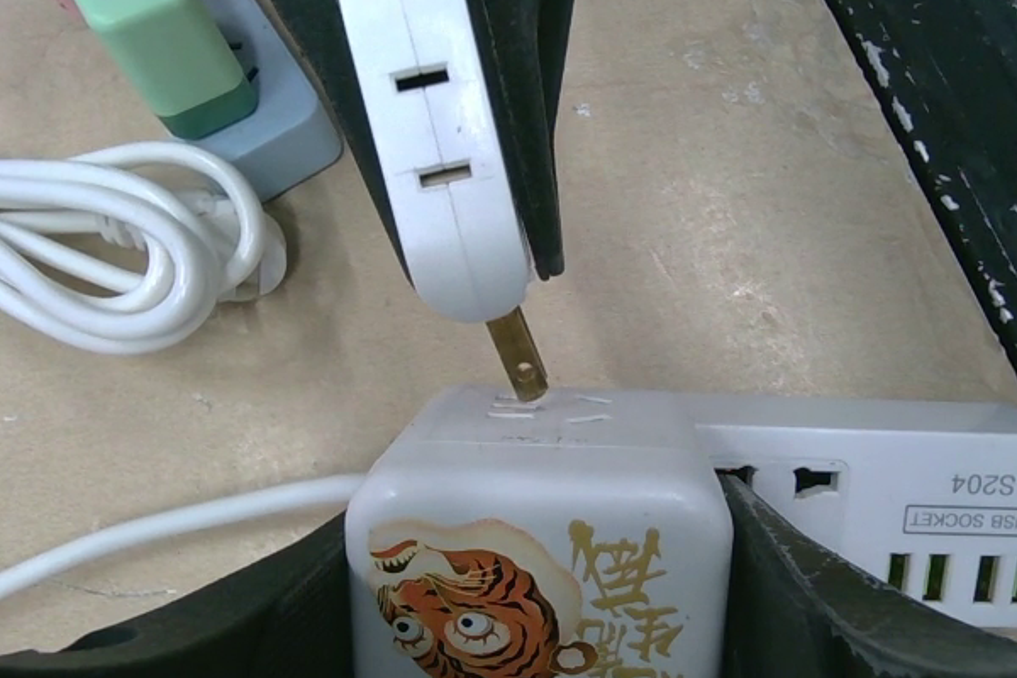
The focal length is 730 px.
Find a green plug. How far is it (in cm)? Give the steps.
Pixel: (148, 16)
Edges: (118, 62), (205, 7)
Size in pixels = √((205 − 118)² + (62 − 7)²) = 103 px
Physical size ≈ 2.6 cm
Depth = focal length × physical size ÷ size in pixels = 730 × 2.6 ÷ 103 = 18.4 cm
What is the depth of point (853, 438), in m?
0.17
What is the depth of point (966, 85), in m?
0.24
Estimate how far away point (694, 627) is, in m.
0.10
